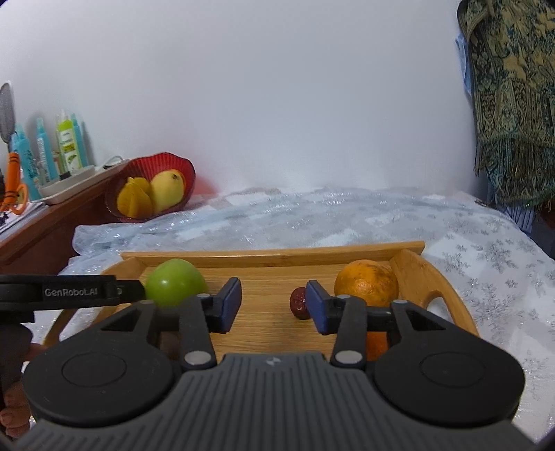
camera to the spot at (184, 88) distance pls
approx. 56.8 centimeters
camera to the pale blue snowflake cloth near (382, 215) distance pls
approx. 39.7 centimeters
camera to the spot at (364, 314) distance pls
approx. 8.2 centimeters
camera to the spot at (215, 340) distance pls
approx. 20.2 centimeters
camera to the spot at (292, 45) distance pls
approx. 49.4 centimeters
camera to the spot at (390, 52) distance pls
approx. 46.2 centimeters
